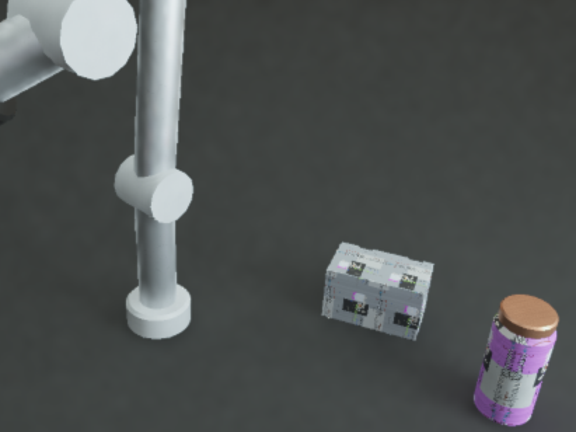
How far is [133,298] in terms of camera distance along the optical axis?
825mm

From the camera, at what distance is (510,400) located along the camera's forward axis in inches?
28.05

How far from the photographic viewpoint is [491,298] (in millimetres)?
930

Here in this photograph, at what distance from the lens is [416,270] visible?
849mm

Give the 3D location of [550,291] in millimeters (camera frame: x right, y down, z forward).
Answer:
(358, 102, 953)

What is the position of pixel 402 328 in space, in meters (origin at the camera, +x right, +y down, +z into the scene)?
(0.139, 0.137, 0.842)

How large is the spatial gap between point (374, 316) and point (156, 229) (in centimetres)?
28.9

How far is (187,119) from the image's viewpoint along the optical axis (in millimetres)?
1392

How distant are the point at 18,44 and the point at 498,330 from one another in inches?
20.23

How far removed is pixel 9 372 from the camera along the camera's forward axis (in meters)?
0.75

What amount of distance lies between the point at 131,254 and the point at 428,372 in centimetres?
43.6

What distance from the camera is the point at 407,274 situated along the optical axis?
840mm

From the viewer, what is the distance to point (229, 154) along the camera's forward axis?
4.141ft

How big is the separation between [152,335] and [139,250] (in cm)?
10.8
